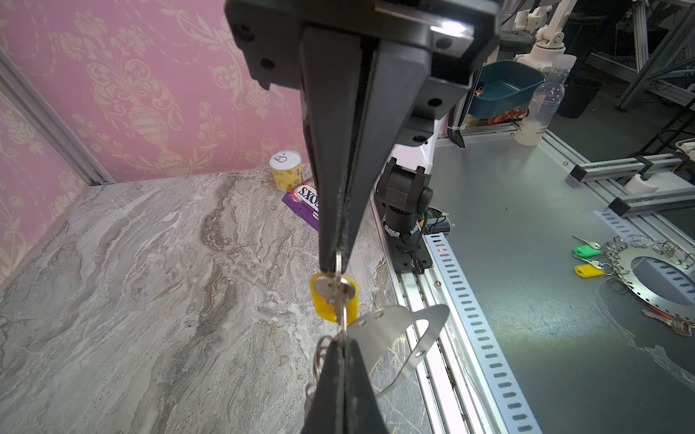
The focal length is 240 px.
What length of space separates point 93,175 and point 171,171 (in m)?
0.185

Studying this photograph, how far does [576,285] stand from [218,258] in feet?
2.114

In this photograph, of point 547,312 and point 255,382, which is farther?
point 547,312

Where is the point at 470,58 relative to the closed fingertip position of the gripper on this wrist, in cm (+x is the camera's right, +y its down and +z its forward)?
(5.3, -11.1, 0.8)

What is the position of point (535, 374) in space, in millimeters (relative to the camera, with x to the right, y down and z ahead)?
(263, 208, 334)

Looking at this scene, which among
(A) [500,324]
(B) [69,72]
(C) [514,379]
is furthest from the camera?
(B) [69,72]

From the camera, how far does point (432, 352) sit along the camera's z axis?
0.358 m

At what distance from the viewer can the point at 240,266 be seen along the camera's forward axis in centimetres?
46.5

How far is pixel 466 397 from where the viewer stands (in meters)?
0.322

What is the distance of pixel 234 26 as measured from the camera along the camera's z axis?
85mm

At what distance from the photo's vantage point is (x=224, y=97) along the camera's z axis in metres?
0.599

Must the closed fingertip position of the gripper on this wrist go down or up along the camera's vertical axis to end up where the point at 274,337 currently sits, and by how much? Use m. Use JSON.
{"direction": "down", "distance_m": 0.131}

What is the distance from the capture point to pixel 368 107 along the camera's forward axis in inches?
3.34

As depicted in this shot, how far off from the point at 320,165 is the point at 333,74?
1.11 inches

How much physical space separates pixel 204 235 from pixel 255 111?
0.318m

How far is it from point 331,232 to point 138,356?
1.491 ft

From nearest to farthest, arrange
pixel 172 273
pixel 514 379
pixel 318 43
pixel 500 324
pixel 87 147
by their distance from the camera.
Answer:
1. pixel 318 43
2. pixel 514 379
3. pixel 500 324
4. pixel 172 273
5. pixel 87 147

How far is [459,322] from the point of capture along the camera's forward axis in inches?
15.09

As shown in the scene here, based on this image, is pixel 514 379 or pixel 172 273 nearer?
pixel 514 379

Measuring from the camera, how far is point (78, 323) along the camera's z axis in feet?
1.315

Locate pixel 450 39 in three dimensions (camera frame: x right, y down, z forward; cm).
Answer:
(4.1, -6.2, 9.4)

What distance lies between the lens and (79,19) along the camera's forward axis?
18.48 inches

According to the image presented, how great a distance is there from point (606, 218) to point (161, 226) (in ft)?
3.106

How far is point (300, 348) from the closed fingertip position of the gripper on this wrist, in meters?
0.314

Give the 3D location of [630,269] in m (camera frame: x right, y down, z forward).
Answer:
(0.495, 0.092, 0.422)

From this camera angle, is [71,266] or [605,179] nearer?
[71,266]

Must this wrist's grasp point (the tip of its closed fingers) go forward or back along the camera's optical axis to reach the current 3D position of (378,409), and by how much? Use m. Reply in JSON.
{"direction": "back", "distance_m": 0.031}
